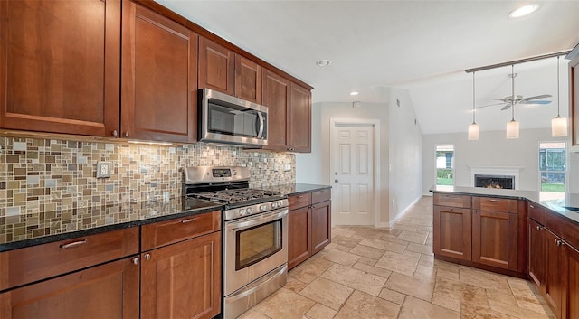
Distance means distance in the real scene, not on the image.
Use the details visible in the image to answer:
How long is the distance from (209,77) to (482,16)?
227 centimetres

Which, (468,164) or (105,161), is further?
(468,164)

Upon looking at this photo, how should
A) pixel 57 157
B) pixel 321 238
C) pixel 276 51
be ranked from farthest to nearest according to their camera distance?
pixel 321 238
pixel 276 51
pixel 57 157

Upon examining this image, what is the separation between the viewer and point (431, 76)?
135 inches

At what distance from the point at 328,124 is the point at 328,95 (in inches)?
25.5

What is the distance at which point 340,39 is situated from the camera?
7.34 ft

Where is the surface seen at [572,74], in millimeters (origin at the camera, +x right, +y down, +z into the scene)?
(2826, -850, 2367)

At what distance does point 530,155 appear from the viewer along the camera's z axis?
6.79 meters

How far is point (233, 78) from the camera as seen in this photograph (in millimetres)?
2266

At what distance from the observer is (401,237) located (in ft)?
13.1

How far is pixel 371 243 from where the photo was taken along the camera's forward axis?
12.1 feet

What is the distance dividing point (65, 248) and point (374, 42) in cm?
271

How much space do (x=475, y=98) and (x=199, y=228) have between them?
714 centimetres

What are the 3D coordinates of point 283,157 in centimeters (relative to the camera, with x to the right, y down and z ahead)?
(-9, -3, 348)

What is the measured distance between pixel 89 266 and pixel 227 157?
5.16 ft

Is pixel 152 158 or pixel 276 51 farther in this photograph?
pixel 276 51

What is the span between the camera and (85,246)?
1.18m

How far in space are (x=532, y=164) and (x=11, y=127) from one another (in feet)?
32.8

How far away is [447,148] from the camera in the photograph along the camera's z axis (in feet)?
26.6

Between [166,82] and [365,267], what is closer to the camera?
[166,82]

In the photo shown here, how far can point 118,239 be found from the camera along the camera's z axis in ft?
4.25

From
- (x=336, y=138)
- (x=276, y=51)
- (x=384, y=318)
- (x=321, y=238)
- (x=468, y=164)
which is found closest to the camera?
(x=384, y=318)

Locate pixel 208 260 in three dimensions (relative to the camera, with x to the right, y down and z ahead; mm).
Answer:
(-601, 752, 1758)
